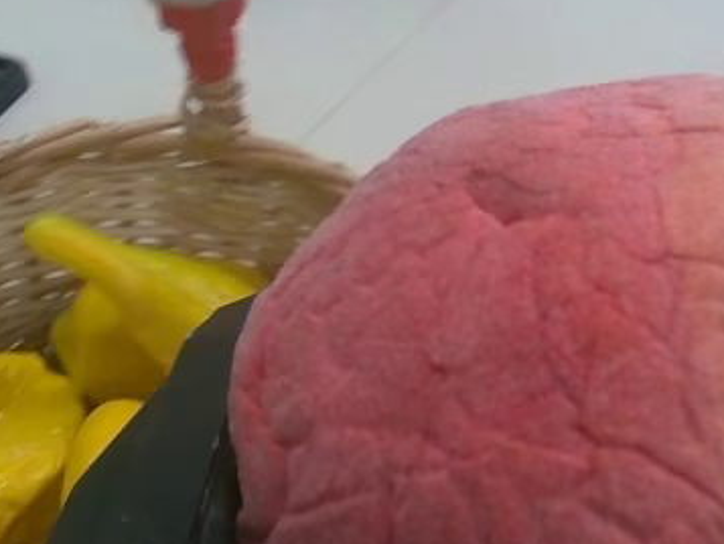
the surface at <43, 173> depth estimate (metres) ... 0.268
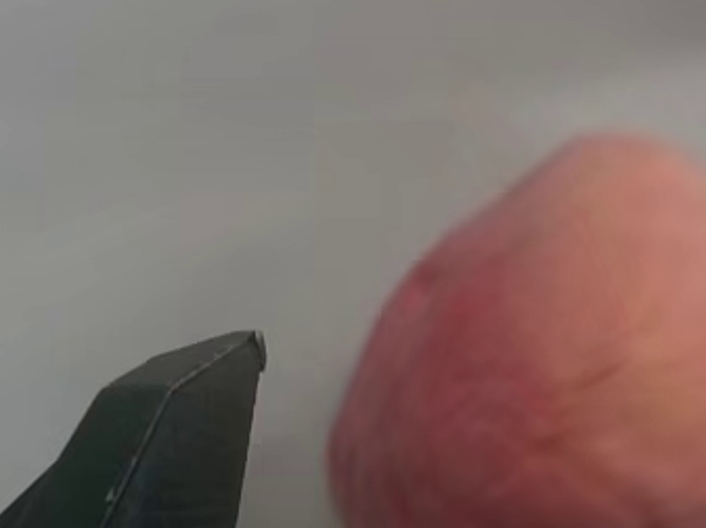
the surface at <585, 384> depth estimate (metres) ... 0.073
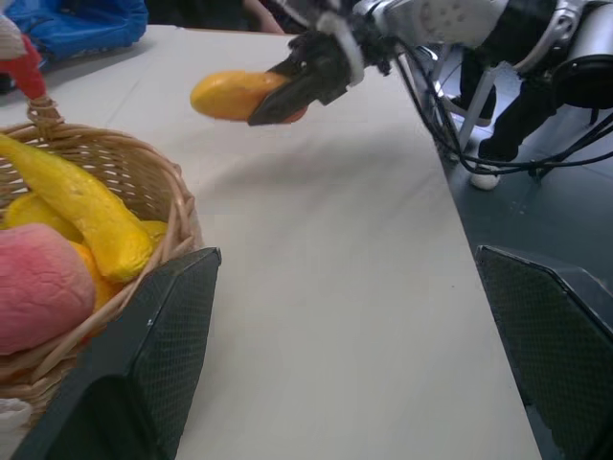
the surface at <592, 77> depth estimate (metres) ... 0.280
